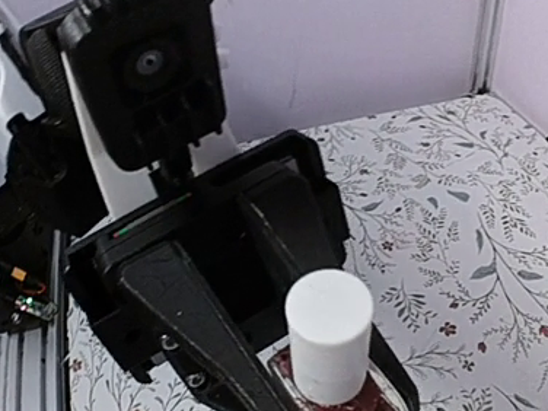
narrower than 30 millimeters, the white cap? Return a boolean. True
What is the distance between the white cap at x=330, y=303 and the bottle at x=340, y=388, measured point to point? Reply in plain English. The real-world distance between the white cap at x=330, y=303 and the bottle at x=340, y=388 is approximately 23 millimeters.
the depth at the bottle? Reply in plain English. In this image, the depth of the bottle is roughly 97 millimeters.
